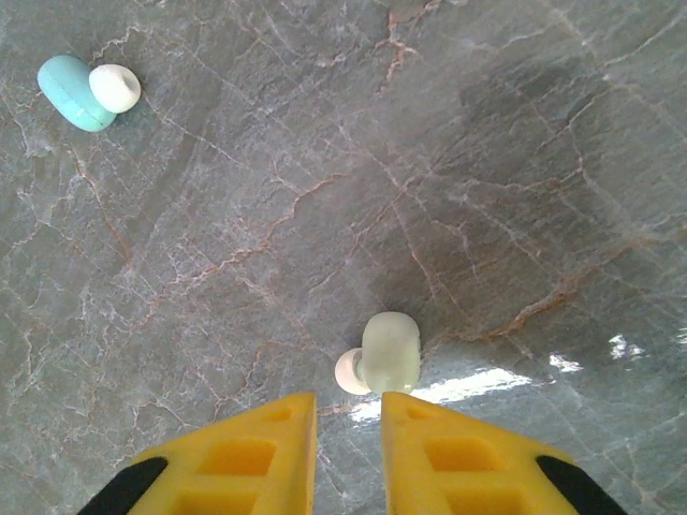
So how far away from us is the point at [414, 383] in this picture?

10.5 cm

Compare the depth of the point at [25, 287] and the blue earbud located at [88, 90]. Which is farther?

The point at [25, 287]

Does the point at [134, 26] lie beyond 18 cm of the camera?

No

